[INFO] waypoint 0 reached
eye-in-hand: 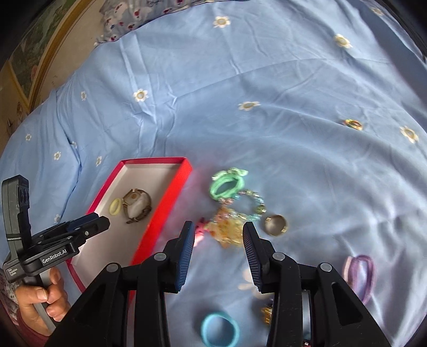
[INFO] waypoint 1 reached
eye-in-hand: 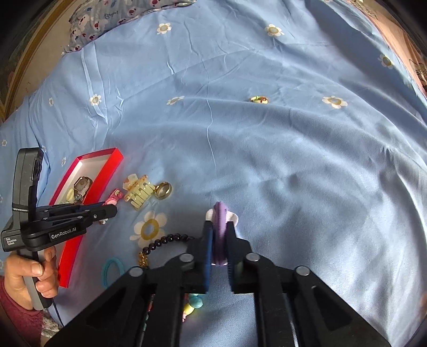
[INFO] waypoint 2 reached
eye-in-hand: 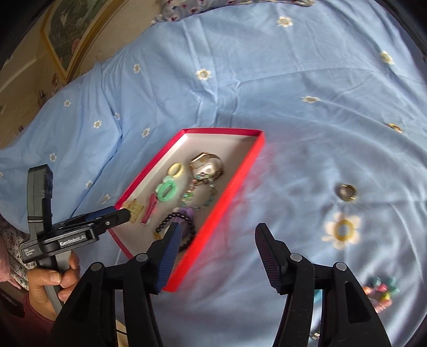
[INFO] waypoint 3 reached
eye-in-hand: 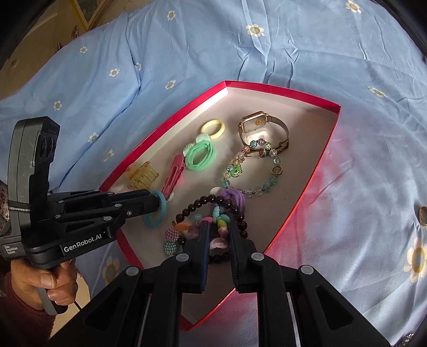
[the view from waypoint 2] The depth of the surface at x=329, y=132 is two hundred twelve millimetres.
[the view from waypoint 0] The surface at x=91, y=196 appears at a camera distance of four hundred eight millimetres.
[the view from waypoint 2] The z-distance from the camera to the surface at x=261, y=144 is two hundred seventy millimetres.
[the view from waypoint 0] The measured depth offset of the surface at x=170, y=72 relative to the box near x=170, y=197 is one hundred fifty-one millimetres.
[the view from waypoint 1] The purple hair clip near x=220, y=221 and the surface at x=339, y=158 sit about one hundred thirty-six millimetres from each other.
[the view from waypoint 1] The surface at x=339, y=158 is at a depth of one hundred thirty-four millimetres.
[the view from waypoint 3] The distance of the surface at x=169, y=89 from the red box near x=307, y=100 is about four hundred twenty-five millimetres.
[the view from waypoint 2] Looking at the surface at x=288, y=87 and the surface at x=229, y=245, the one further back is the surface at x=288, y=87.
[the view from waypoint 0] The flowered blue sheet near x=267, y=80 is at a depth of three hundred eight millimetres.
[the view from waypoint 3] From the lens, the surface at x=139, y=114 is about four hundred thirty millimetres away.
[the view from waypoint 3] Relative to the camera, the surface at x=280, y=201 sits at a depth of one hundred thirty-seven millimetres.
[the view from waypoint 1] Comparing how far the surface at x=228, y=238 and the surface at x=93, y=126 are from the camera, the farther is the surface at x=93, y=126.
